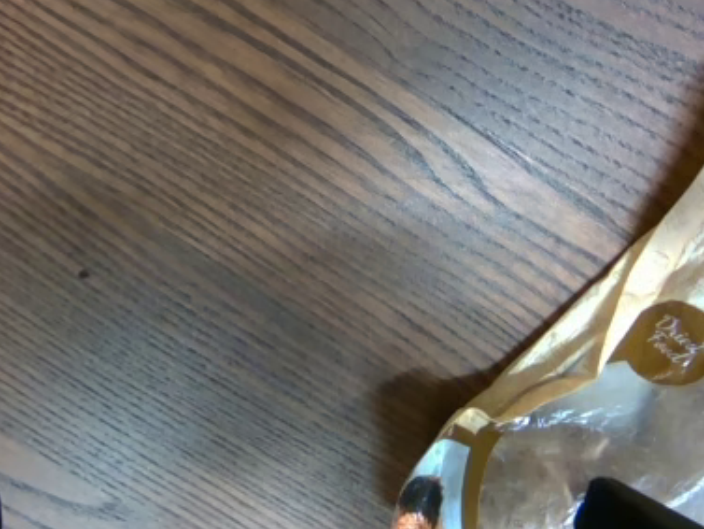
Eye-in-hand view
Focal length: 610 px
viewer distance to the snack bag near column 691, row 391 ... 6.3 inches
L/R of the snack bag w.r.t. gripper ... right
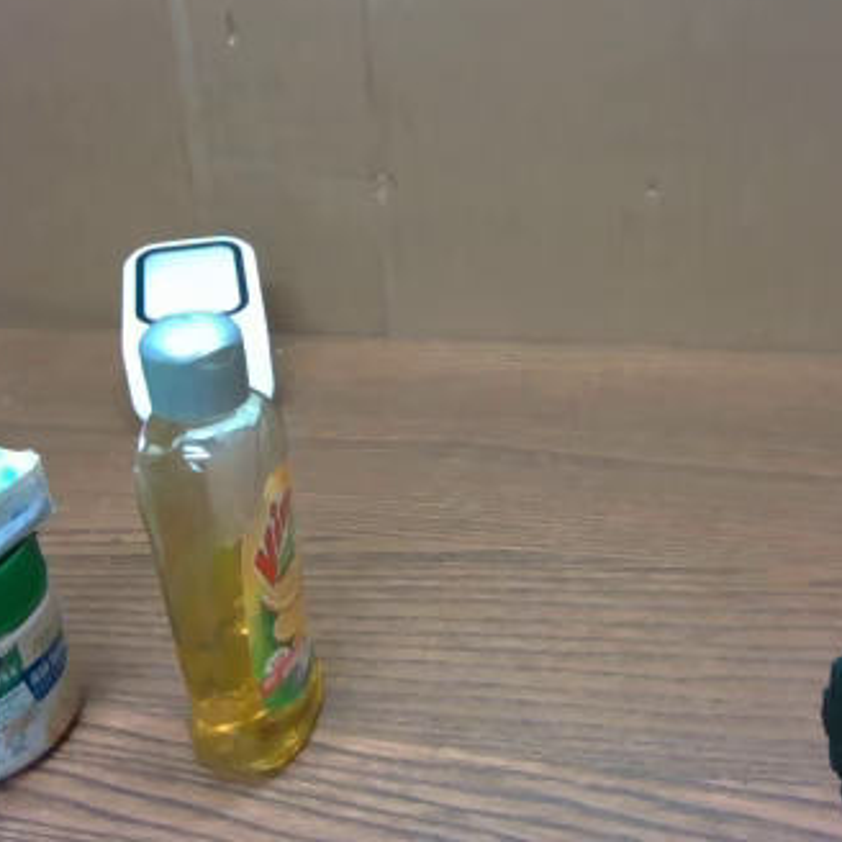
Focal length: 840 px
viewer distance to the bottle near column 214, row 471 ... 9.9 inches
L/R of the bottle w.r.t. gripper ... left
